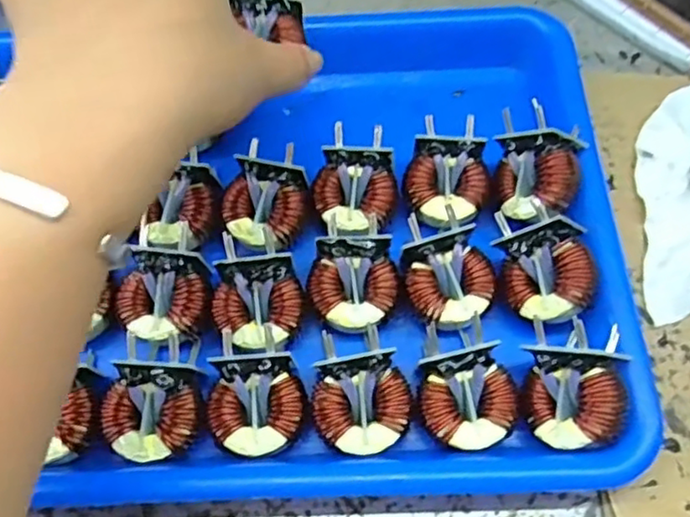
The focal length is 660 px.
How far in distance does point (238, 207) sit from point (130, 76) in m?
0.139

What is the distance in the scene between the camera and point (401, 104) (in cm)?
36.5

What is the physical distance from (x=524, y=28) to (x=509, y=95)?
1.44 inches

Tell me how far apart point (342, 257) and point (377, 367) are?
54mm

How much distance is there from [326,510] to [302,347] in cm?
7.1

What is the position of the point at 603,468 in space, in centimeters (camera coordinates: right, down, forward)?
(9.9, 8.1, 25.0)

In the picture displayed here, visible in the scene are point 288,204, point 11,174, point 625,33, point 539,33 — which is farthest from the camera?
point 625,33

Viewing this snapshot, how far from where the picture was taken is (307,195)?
0.321 meters

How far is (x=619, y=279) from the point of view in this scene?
288 mm

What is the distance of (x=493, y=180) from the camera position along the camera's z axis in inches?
12.76

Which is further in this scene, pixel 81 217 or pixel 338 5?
pixel 338 5

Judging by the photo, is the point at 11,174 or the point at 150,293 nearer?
the point at 11,174

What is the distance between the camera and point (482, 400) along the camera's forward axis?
27.1 cm

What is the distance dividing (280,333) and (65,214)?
0.134 m

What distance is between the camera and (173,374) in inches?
10.78

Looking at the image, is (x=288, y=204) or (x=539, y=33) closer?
(x=288, y=204)

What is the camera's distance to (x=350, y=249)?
29.7 cm

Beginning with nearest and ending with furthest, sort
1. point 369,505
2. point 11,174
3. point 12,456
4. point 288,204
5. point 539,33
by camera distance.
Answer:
point 11,174 → point 12,456 → point 369,505 → point 288,204 → point 539,33

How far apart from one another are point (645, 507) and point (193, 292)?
0.212 metres

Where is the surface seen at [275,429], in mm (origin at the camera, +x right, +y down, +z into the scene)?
(-28, 70, 269)

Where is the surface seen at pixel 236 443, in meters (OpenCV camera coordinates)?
(-0.044, 0.076, 0.269)

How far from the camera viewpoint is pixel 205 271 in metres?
0.303

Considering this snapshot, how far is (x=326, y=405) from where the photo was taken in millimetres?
270
